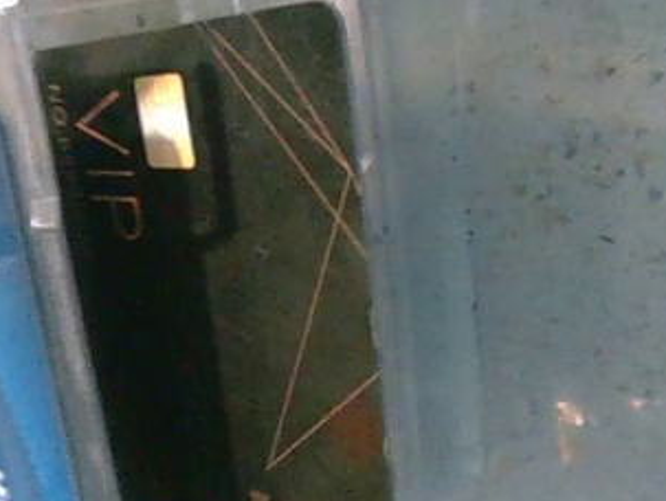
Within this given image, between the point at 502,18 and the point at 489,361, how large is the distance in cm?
5.8

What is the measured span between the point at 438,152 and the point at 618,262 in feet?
0.122

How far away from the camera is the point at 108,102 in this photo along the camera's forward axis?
0.326ft

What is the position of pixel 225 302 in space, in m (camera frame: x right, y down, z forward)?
(-0.012, 0.006, 0.098)

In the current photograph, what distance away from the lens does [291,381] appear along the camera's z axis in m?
0.097

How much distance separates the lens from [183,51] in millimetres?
92

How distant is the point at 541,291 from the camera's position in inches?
6.07

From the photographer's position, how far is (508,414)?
0.159 m

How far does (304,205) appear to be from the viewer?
90mm

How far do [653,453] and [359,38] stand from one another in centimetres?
9.3

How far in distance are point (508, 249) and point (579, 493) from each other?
5.0 cm

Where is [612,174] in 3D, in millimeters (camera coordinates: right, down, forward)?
(45, -12, 150)

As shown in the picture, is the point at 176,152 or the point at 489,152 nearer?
the point at 176,152

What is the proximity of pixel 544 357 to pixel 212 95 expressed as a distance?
8.9 centimetres

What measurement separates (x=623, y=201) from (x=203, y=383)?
0.084m

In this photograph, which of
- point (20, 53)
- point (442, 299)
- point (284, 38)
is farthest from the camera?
point (442, 299)

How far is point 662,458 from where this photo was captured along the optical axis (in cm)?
16.5

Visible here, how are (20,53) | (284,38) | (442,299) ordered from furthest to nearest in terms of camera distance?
1. (442,299)
2. (20,53)
3. (284,38)

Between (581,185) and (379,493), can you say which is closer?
(379,493)

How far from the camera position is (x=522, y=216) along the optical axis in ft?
0.493

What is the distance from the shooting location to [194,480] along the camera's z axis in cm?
10.8

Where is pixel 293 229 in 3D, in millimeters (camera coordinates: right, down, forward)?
(-4, -2, 91)
